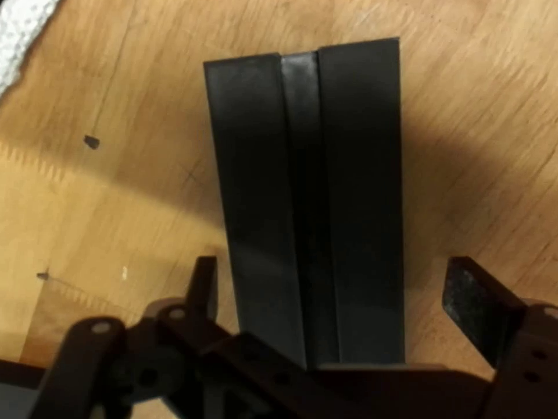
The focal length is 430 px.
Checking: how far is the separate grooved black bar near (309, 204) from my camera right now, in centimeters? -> 16.3 cm
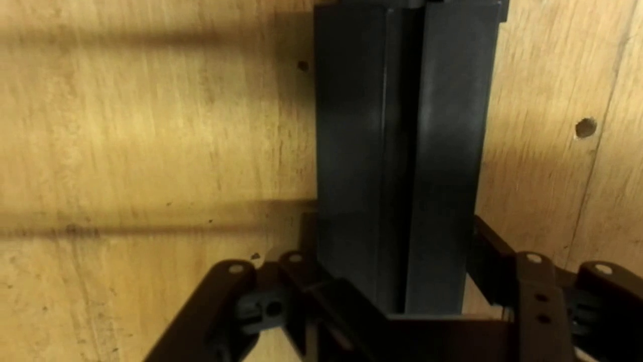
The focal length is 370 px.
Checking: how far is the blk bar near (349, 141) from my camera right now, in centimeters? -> 13.9 cm
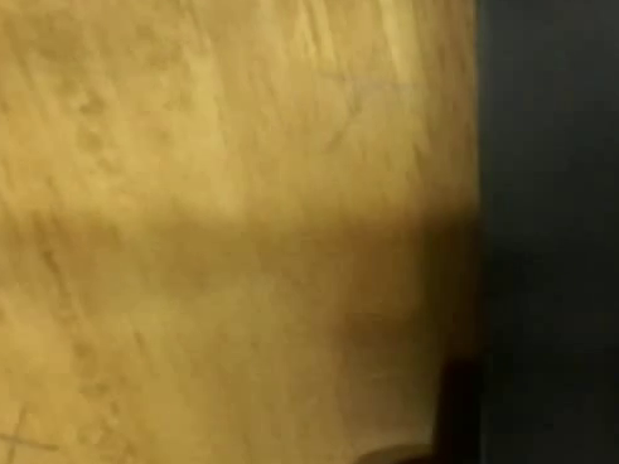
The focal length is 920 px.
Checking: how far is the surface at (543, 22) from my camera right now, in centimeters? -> 12.2 cm
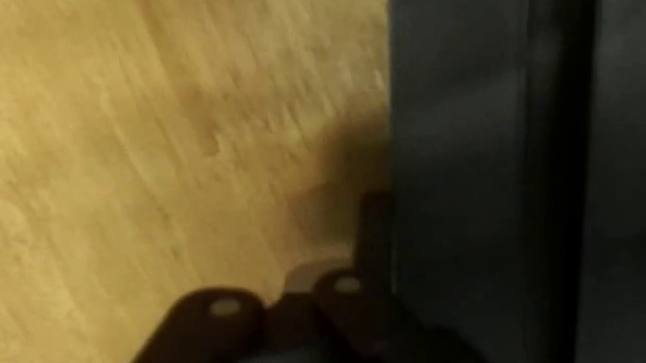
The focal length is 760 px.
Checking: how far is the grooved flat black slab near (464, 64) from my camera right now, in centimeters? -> 13.8 cm
